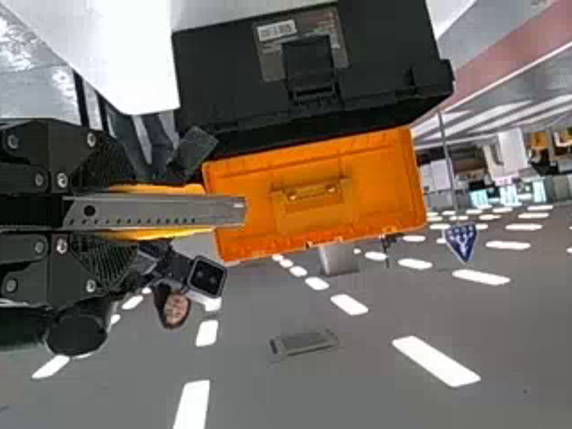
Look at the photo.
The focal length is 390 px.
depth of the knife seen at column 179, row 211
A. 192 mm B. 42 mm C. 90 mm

A

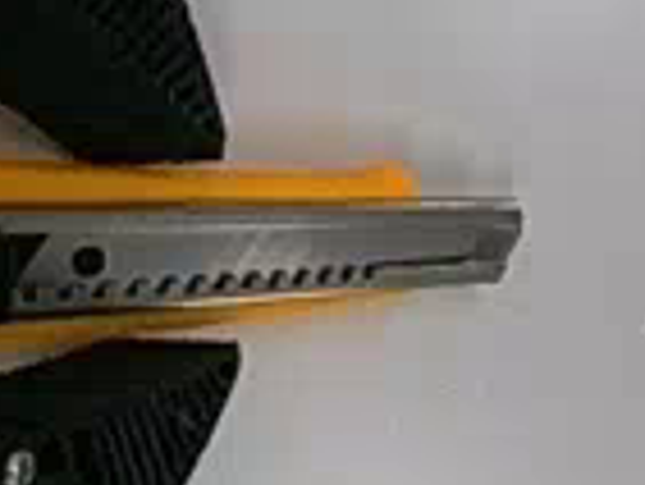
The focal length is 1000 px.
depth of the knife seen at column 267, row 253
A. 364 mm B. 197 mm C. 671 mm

B

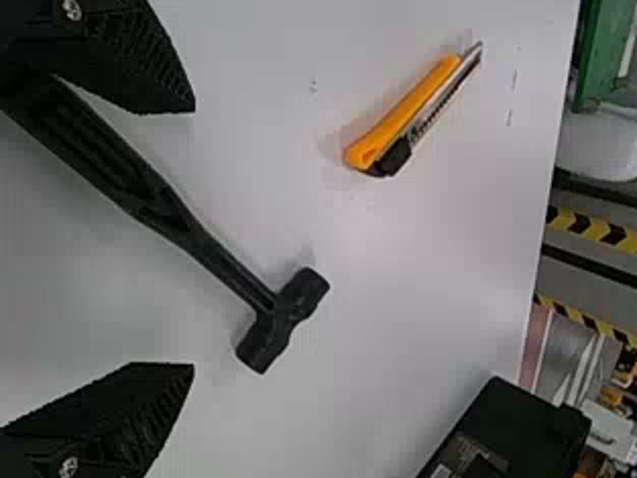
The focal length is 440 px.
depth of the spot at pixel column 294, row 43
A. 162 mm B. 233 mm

B

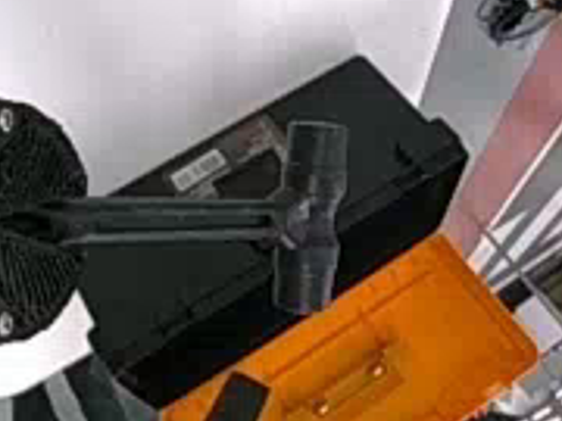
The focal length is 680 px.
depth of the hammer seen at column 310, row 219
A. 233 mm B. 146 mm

A

